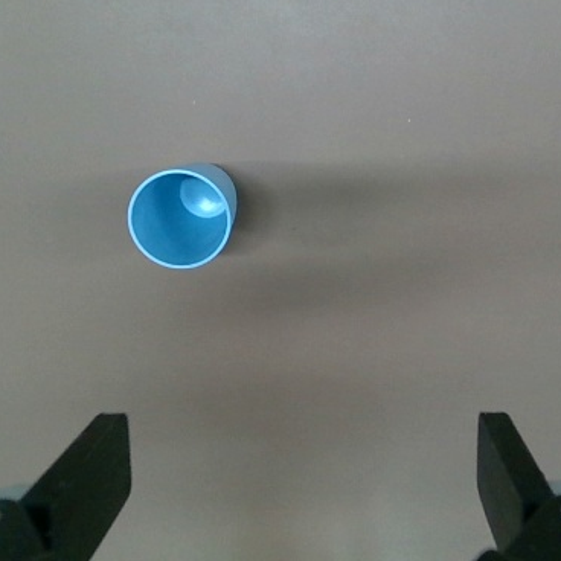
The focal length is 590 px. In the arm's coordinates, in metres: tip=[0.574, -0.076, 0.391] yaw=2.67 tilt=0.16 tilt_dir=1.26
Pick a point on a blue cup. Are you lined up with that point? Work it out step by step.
Blue cup: at (183, 209)
Where the gripper would land: (320, 163)
Offset right in the picture: about -0.126 m
Offset up in the picture: about -0.037 m
Picture right, in the arm's axes = (cos(yaw), sin(yaw)) = (cos(2.67), sin(2.67)) = (-0.891, 0.454)
Picture up, in the arm's axes = (-sin(yaw), cos(yaw)) = (-0.454, -0.891)
Move = offset right * picture right + offset up * picture up = -0.126 * (-0.891, 0.454) + (-0.037) * (-0.454, -0.891) = (0.129, -0.024) m
New position = tip + move = (0.574, -0.076) + (0.129, -0.024) = (0.703, -0.100) m
Distance to move = sqrt(0.129^2 + (-0.024)^2) = 0.131 m
Lined up (within 0.02 m)? 0.131 >= 0.02, so no
